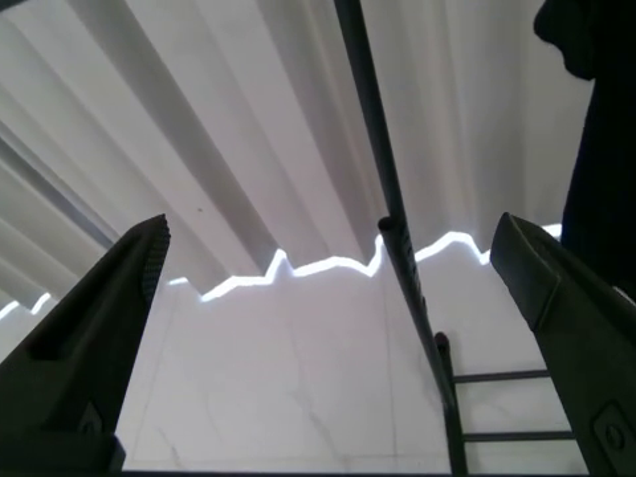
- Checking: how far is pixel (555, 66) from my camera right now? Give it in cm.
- roughly 93 cm
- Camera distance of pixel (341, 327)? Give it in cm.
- roughly 131 cm
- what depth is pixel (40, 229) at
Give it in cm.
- roughly 143 cm
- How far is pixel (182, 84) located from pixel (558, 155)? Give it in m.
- roughly 0.93 m
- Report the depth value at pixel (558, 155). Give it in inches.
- roughly 44 in
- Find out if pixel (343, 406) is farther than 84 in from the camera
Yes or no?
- no
